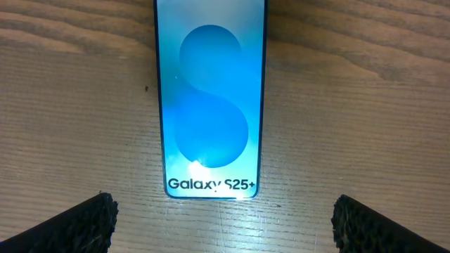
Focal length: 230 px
Query: How far do you have to raise or lower the gripper, in its own frame, to point straight at the phone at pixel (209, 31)?
Result: 0.063 m up
Query: Left/right offset of the phone with respect to the end effector?
Result: 0.011 m left
